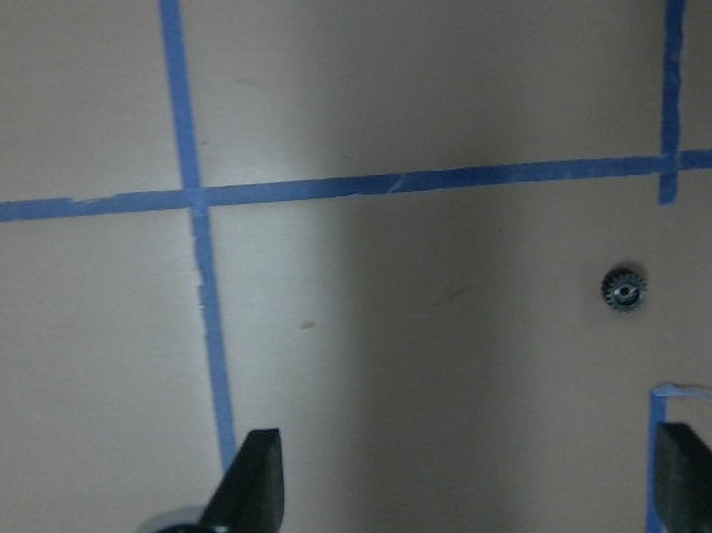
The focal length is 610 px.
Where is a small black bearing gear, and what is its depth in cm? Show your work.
Pixel: (625, 286)
Edges: (602, 290), (645, 290)
Span in pixels = 645 - 602 = 43 px
Real span ~ 2.3 cm
Depth = focal length * real span / span in pixels = 610 * 2.3 / 43 = 32.6 cm
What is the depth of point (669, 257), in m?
0.324
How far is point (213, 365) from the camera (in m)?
0.334
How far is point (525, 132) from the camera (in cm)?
31.0
